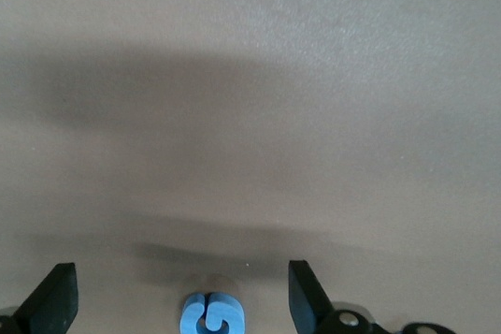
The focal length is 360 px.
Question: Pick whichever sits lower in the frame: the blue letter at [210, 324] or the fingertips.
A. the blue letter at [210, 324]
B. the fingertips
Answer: A

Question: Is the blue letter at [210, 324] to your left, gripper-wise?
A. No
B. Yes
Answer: A

